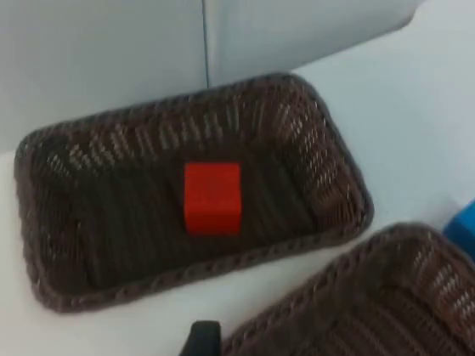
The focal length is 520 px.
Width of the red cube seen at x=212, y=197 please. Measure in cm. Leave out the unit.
5.0

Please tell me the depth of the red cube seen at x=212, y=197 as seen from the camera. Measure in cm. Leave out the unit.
45.2

